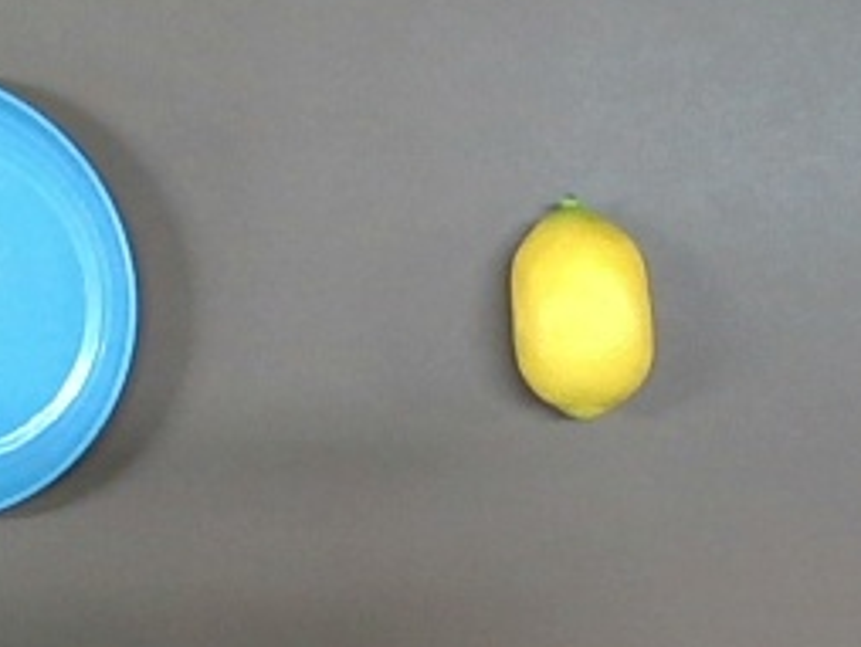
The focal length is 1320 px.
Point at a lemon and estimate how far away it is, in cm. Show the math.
Pixel: (581, 306)
Opposite edges: (574, 197), (588, 417)
Apparent size = sqrt((588 - 574)^2 + (417 - 197)^2) = 220 px
Real size ≈ 9.3 cm
Distance from the camera = focal length * real size / apparent size = 1320 * 9.3 / 220 = 55.8 cm
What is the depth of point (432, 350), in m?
0.590
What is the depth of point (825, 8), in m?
0.569
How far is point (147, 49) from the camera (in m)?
0.573
